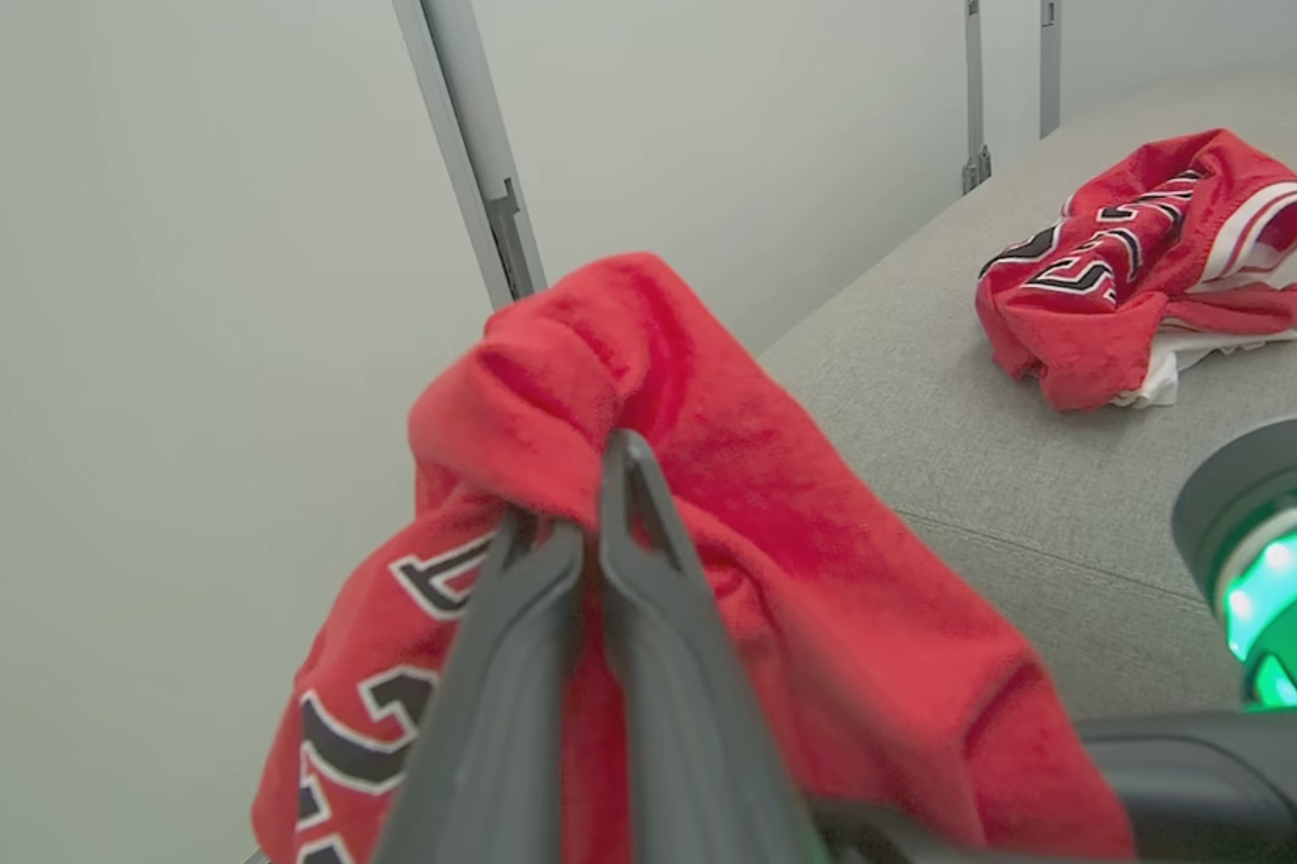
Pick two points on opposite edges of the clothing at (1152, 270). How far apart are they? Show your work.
Real span ≈ 12.4 cm
Edges: (1102, 174), (1198, 358)
Apparent span = √((1198 - 1102)² + (358 - 174)²) = 208 px
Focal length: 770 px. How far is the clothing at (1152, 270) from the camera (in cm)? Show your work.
Distance from the camera = focal length × real span / apparent span = 770 × 12.4 / 208 = 45.9 cm
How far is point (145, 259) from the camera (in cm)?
51.9
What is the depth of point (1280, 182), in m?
0.388
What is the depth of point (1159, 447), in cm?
39.0
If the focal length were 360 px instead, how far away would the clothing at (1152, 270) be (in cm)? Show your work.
Distance from the camera = focal length × real span / apparent span = 360 × 12.4 / 208 = 21.5 cm
